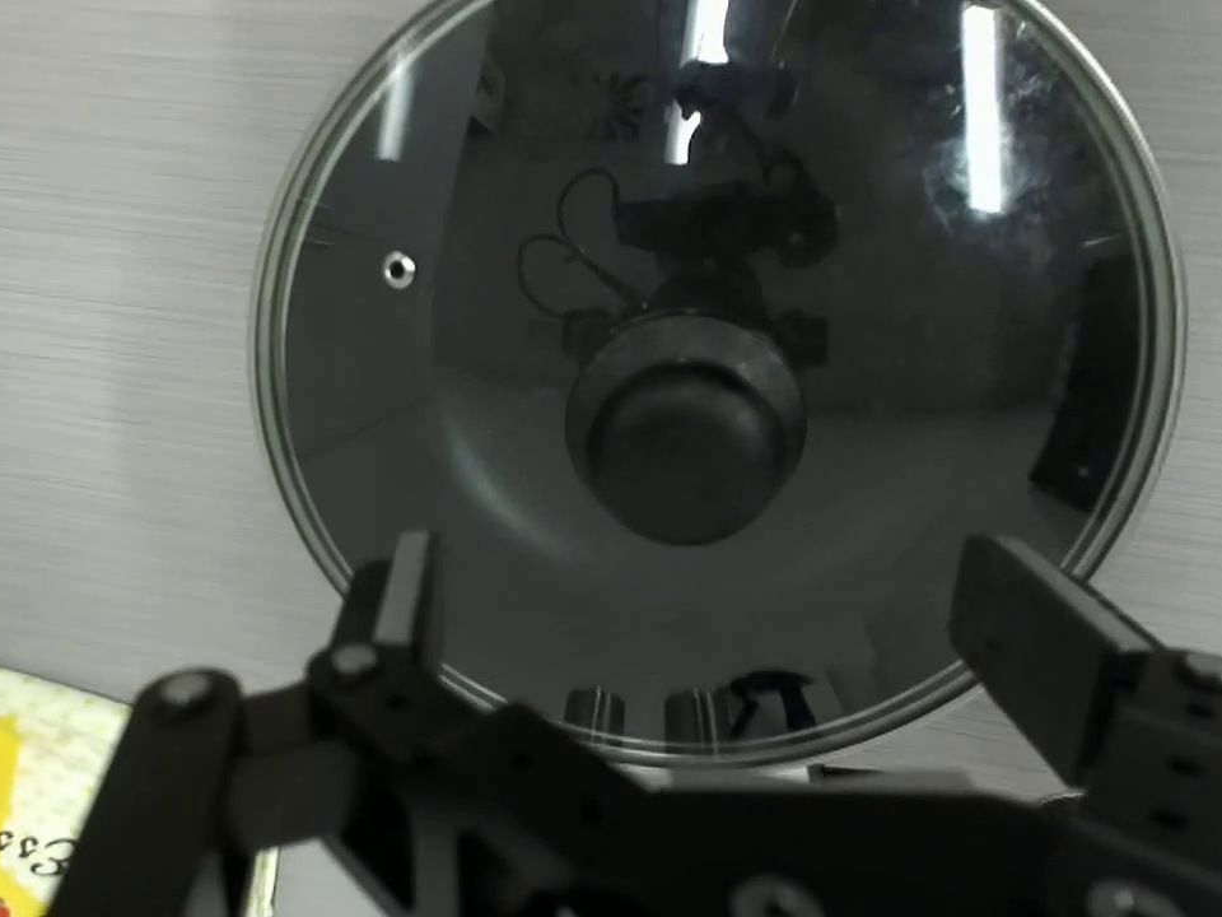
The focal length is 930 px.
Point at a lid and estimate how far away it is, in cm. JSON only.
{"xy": [491, 508], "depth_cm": 35.9}
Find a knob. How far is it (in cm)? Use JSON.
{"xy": [685, 447], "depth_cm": 21.4}
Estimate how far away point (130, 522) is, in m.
0.444
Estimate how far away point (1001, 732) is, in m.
0.395
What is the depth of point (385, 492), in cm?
32.9
